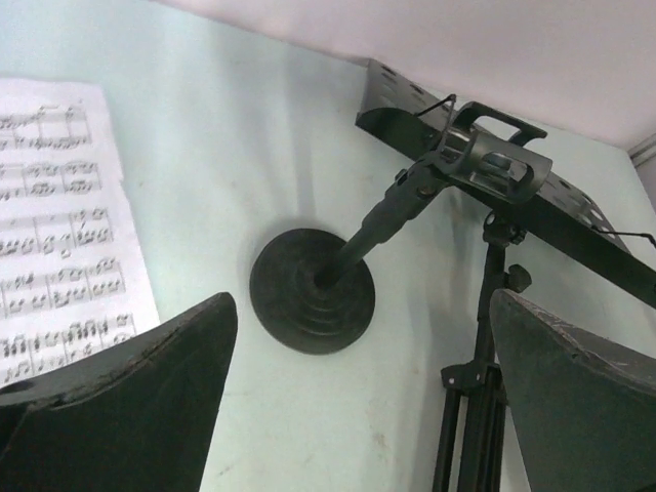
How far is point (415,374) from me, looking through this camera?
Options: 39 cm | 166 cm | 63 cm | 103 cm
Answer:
39 cm
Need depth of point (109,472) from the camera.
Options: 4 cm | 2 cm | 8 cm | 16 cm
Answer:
8 cm
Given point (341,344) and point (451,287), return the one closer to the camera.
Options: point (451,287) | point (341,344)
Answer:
point (341,344)
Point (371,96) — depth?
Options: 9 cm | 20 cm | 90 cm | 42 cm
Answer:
42 cm
